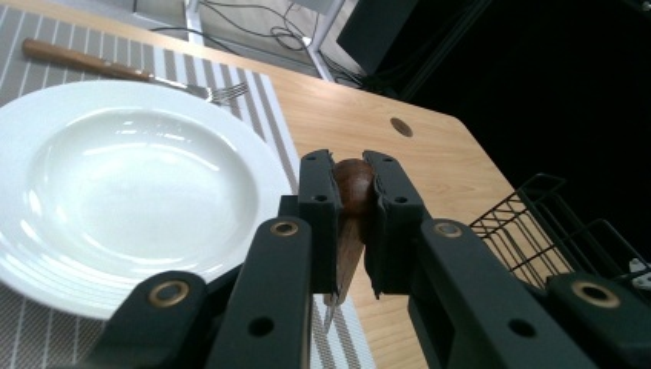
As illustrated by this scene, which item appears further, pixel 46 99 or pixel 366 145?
pixel 366 145

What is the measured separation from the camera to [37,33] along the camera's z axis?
12.63 inches

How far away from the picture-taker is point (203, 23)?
177.6 cm

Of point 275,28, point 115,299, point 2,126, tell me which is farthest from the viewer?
point 275,28

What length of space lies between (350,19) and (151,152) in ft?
7.05

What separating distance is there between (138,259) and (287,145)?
8.47 inches

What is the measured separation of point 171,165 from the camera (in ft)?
0.95

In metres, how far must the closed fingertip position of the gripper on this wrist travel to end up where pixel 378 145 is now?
0.41

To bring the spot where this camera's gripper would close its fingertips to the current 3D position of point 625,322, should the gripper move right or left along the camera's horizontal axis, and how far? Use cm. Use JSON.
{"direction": "right", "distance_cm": 3.8}

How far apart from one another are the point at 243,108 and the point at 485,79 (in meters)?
1.41

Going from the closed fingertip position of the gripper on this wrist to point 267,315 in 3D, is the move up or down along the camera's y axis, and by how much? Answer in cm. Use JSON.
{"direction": "down", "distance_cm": 1.9}

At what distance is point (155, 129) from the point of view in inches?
11.45

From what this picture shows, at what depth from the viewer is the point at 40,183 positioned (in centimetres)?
21.3

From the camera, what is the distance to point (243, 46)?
72.08 inches

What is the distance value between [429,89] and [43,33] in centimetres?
161.5

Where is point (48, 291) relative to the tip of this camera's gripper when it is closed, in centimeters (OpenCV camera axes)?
(-15.1, 5.2, 5.7)

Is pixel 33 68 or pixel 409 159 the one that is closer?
pixel 33 68

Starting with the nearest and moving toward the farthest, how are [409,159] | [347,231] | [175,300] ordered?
[175,300] → [347,231] → [409,159]

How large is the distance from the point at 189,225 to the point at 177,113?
0.11 m

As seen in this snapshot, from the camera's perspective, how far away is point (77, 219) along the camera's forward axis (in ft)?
0.74

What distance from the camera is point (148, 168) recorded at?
277mm

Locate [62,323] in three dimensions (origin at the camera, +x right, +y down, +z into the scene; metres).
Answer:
(-0.152, 0.080, 0.191)

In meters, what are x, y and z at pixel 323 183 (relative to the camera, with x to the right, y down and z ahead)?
(-0.001, 0.000, 0.090)

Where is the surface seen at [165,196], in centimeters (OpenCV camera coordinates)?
(-13.0, 0.9, 26.9)

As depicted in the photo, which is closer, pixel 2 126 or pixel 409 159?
pixel 2 126

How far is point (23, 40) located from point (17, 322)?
24.5cm

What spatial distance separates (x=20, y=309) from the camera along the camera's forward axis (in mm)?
186
